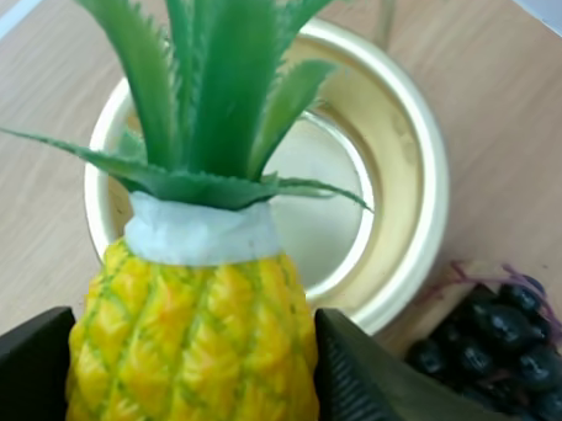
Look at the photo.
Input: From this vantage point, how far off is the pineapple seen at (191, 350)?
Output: 8.7 cm
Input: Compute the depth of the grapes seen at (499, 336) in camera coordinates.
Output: 23.8 cm
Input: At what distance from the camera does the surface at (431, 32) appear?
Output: 31.7 cm
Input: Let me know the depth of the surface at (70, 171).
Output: 30.0 cm
